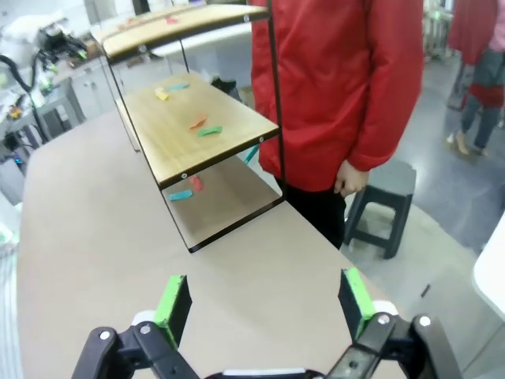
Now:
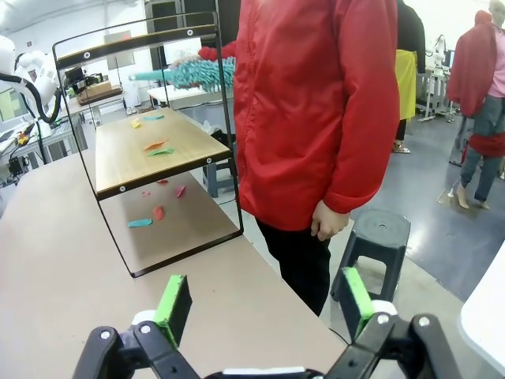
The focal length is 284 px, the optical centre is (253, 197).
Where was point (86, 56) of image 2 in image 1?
[142, 50]
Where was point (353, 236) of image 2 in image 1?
[365, 185]
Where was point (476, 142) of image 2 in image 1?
[477, 91]
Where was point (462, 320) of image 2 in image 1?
[475, 276]
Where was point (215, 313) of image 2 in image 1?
[278, 280]
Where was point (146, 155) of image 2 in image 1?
[195, 135]
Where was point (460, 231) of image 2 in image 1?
[460, 177]
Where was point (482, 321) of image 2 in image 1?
[493, 277]
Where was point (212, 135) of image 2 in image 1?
[212, 85]
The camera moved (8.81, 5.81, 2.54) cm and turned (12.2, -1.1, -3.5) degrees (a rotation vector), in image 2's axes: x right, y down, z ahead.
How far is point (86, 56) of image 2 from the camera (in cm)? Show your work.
Match in image 1: (142, 50)
Lens distortion: too large to triangulate
Estimated depth ≈ 25.7 cm
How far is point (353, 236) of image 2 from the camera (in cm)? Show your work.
Match in image 1: (365, 185)
Lens distortion: too large to triangulate
Estimated depth ≈ 115.9 cm
